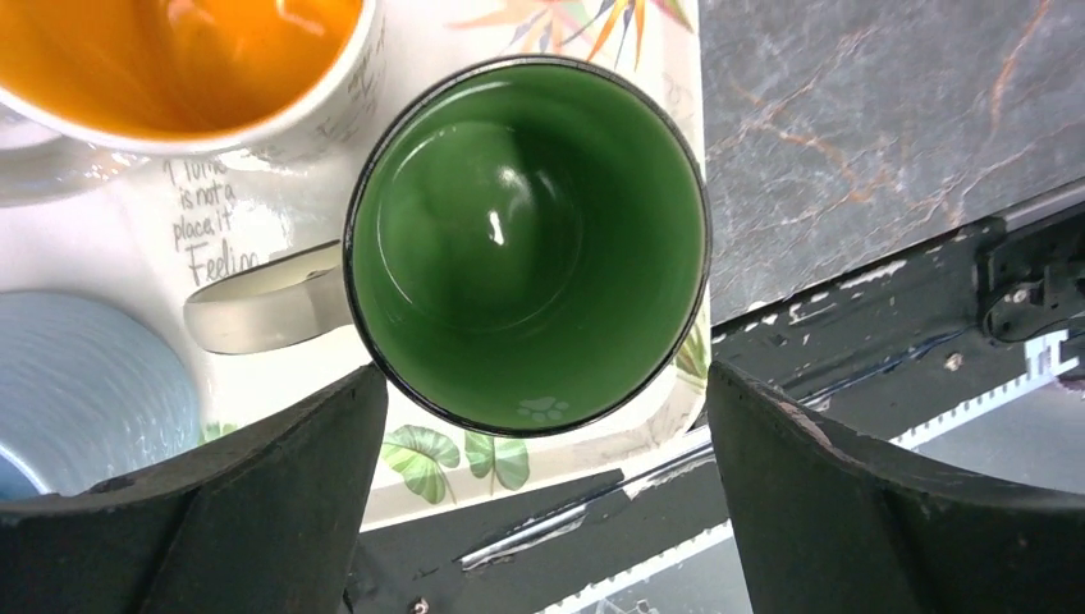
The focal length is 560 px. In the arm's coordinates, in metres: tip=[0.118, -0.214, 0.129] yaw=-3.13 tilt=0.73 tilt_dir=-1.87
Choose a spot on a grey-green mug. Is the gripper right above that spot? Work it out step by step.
Grey-green mug: pixel (513, 269)
Where the gripper would land: (497, 321)
Gap right in the picture ≈ 0.007 m
Gap up in the picture ≈ 0.021 m
Picture right, in the arm's axes = (cos(yaw), sin(yaw)) = (cos(-3.13), sin(-3.13)) = (-1.000, -0.012)
Picture up, in the arm's axes = (-sin(yaw), cos(yaw)) = (0.012, -1.000)
Move = gap right × picture right + gap up × picture up = 0.007 × (-1.000, -0.012) + 0.021 × (0.012, -1.000) = (-0.007, -0.021) m
Target = tip + move = (0.118, -0.214) + (-0.007, -0.021) = (0.111, -0.235) m
Distance to move = √((-0.007)² + (-0.021)²) = 0.022 m
Lined up (within 0.02 m)? 0.022 ≥ 0.02, so no
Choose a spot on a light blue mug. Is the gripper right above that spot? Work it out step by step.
Light blue mug: pixel (100, 403)
Where the gripper would land: (497, 321)
Gap right in the picture ≈ -0.132 m
Gap up in the picture ≈ -0.015 m
Picture right, in the arm's axes = (cos(yaw), sin(yaw)) = (cos(-3.13), sin(-3.13)) = (-1.000, -0.012)
Picture up, in the arm's axes = (-sin(yaw), cos(yaw)) = (0.012, -1.000)
Move = gap right × picture right + gap up × picture up = -0.132 × (-1.000, -0.012) + (-0.015) × (0.012, -1.000) = (0.132, 0.017) m
Target = tip + move = (0.118, -0.214) + (0.132, 0.017) = (0.250, -0.197) m
Distance to move = √(0.132² + 0.017²) = 0.133 m
Lined up (within 0.02 m)? 0.133 ≥ 0.02, so no
